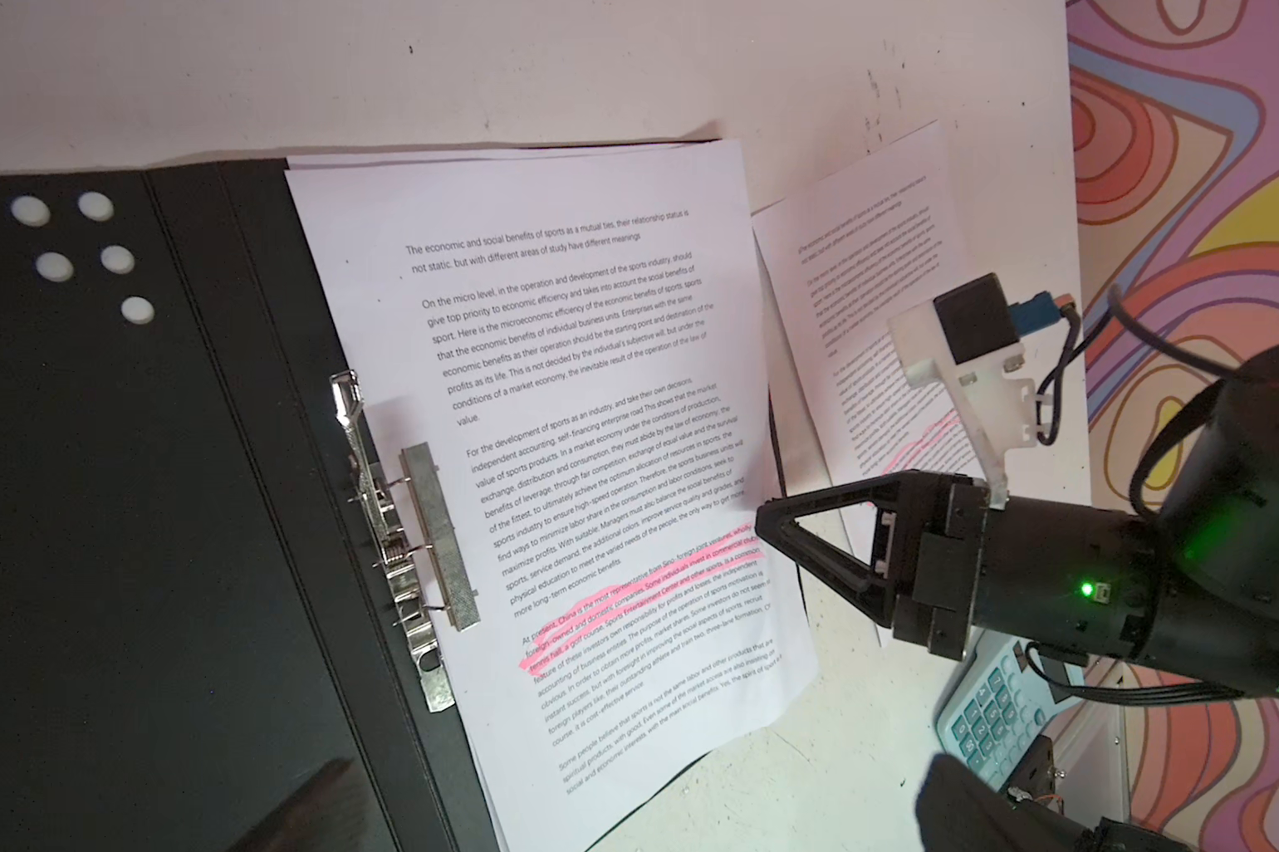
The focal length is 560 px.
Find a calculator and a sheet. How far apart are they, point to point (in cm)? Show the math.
Calculator: at (1002, 707), depth ≈ 47.5 cm
Sheet: at (541, 291), depth ≈ 25.0 cm
Gap in the image plane ≈ 44.1 cm
Depth gap = 47.5 - 25.0 = 22.5 cm
Distance = √(gap in the image plane² + depth gap²) = √(44.1² + 22.5²) = 49.5 cm
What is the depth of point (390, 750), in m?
0.229
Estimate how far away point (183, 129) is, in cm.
18.2
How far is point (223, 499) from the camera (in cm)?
19.3
